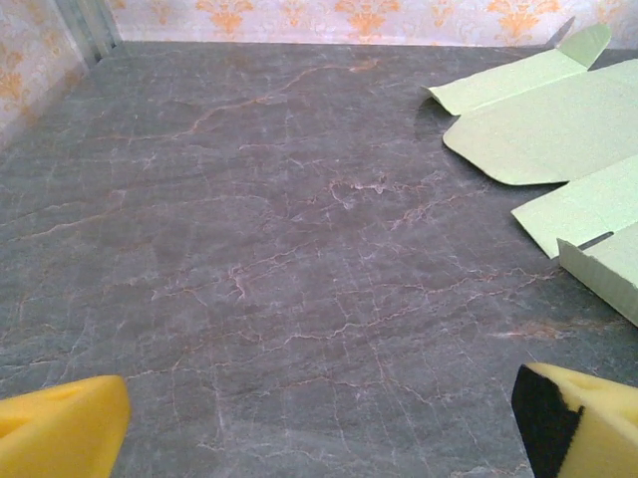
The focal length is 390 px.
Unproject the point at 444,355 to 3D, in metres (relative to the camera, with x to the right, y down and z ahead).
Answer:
(0.061, 0.054, 0.182)

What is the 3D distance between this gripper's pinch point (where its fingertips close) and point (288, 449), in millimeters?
84

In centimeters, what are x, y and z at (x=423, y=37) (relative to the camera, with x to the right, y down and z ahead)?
(10.8, -20.1, 38.6)

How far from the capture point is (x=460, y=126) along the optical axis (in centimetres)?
29.7

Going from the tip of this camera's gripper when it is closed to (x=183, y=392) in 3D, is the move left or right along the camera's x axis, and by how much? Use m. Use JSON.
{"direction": "left", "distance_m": 0.060}

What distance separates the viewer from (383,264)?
21.8 centimetres

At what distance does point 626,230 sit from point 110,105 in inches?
15.72

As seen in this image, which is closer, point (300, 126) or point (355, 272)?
point (355, 272)

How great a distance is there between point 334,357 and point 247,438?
2.02 inches

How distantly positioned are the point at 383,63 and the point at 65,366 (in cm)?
34.8

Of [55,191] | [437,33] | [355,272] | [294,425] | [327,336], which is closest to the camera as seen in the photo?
[294,425]

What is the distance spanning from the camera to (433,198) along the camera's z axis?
9.81 inches

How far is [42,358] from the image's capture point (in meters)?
0.19

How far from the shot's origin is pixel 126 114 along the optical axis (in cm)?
33.5

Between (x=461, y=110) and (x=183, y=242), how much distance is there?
0.770 ft

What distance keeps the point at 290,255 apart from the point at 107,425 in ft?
0.48

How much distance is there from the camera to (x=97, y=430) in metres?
0.08

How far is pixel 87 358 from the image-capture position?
0.623ft

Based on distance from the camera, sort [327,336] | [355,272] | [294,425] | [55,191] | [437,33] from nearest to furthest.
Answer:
[294,425] < [327,336] < [355,272] < [55,191] < [437,33]

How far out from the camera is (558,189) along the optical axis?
0.794ft

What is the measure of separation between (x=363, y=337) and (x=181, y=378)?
8.7 cm

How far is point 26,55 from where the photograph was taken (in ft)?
1.17

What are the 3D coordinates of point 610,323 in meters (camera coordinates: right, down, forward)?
(0.143, 0.040, 0.188)

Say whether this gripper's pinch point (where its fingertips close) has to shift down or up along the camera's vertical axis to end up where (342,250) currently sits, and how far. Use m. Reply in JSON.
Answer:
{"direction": "up", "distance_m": 0.029}

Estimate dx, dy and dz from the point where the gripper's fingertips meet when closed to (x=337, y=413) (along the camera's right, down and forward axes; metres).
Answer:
(0.009, 0.040, 0.074)

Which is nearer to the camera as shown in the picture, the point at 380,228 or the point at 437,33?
the point at 380,228

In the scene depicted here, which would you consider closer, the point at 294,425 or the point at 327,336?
the point at 294,425
